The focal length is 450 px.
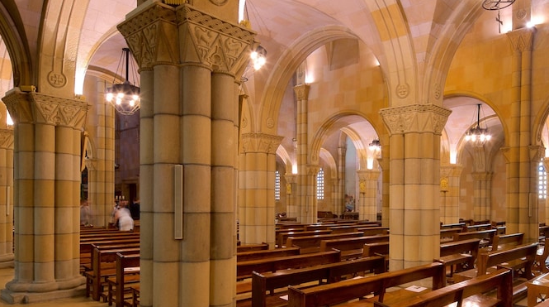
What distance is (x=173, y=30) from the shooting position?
4543 millimetres

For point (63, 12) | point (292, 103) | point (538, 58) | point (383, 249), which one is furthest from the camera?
point (292, 103)

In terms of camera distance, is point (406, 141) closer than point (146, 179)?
No

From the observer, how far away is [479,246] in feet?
34.1

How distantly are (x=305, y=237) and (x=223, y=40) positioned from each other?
799 cm

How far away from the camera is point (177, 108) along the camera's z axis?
459 cm

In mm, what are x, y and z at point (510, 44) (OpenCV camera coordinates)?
(7630, -3512, 13538)

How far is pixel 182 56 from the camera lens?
4576 mm

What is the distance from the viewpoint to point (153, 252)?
4.60 meters

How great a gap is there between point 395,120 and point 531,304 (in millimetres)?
4148

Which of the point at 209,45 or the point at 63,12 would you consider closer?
the point at 209,45

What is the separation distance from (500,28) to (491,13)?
23.1 inches

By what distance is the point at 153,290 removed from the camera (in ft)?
15.0

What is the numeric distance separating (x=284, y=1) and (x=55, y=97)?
5.55 meters

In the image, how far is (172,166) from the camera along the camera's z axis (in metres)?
4.55

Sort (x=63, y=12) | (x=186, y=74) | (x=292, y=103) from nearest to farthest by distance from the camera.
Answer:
(x=186, y=74), (x=63, y=12), (x=292, y=103)

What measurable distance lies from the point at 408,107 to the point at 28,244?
723 centimetres

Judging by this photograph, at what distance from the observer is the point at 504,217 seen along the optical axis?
2530 centimetres

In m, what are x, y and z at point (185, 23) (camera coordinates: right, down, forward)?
(-0.86, -1.27, 4.47)

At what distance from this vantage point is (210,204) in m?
4.64

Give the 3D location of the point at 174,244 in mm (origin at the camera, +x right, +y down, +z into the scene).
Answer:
(-930, 856, 4554)

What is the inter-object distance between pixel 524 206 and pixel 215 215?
1128 centimetres

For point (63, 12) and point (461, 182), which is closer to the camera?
point (63, 12)
